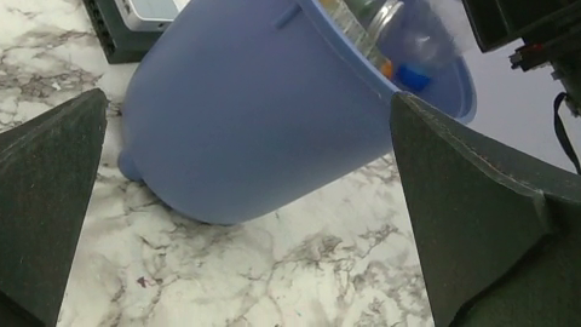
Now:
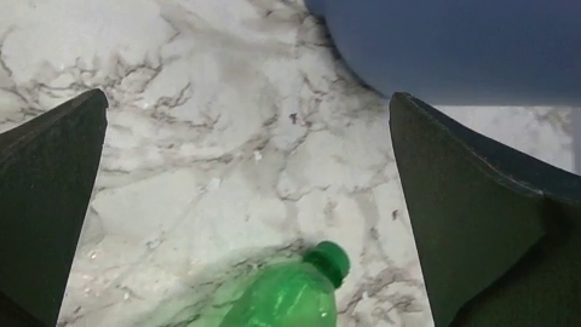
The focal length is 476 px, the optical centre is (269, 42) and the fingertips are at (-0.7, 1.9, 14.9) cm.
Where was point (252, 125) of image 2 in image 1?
[100, 306]
